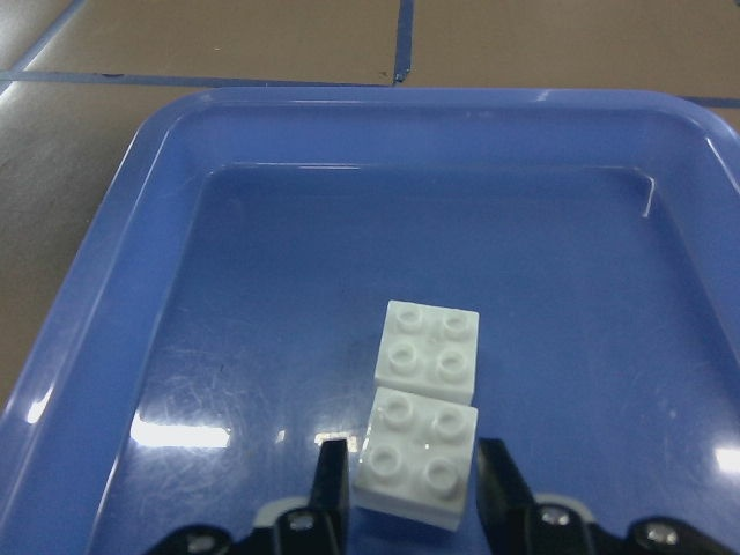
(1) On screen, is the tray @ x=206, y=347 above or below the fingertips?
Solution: above
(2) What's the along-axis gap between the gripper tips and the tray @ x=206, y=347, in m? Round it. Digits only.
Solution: 0.05
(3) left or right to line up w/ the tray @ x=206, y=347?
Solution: left
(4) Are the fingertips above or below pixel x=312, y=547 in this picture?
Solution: above
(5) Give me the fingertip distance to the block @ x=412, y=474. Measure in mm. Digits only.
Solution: 5
